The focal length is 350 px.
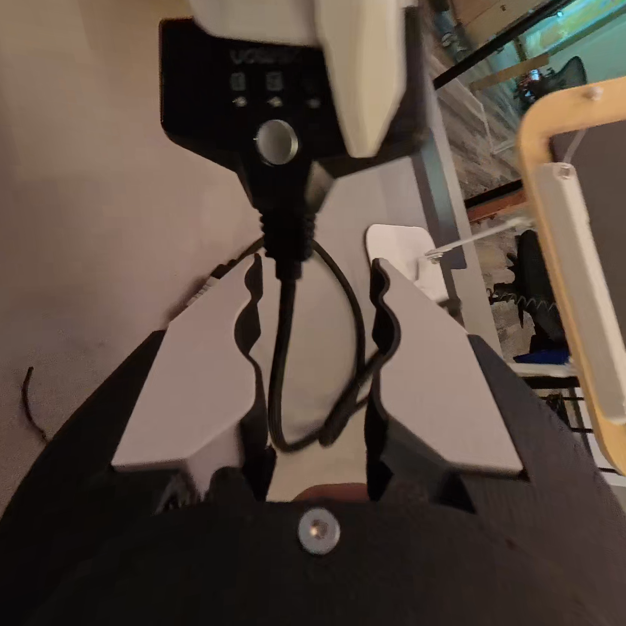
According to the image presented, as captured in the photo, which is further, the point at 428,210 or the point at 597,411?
the point at 428,210

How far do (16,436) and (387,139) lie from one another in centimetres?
19.0

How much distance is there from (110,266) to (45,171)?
5.6 centimetres

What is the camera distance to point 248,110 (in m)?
0.11

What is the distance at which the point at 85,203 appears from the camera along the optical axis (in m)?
0.18

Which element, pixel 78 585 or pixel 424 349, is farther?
pixel 424 349

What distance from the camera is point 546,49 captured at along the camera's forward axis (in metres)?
4.38

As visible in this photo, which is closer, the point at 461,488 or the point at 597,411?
the point at 461,488

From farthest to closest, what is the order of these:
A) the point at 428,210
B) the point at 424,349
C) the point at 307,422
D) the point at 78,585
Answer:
the point at 428,210, the point at 307,422, the point at 424,349, the point at 78,585

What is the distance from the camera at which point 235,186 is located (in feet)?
0.85

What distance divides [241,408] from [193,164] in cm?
21.6

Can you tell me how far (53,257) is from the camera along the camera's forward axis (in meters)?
0.17

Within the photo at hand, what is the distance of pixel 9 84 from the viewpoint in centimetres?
16.9

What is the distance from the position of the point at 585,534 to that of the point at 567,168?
30.5cm

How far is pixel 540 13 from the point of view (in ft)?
4.29

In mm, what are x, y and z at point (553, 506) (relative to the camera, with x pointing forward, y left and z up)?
(58, -39, -31)

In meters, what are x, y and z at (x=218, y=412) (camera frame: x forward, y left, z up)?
(0.072, 0.019, -0.020)

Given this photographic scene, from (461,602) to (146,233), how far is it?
21.7cm

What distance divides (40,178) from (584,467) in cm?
23.7

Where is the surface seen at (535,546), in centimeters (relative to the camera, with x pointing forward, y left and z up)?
(5.4, -3.3, -3.4)

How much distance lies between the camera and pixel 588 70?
4381 mm

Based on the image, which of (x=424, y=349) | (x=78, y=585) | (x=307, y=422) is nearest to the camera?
(x=78, y=585)

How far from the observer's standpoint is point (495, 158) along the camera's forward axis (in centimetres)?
375.6
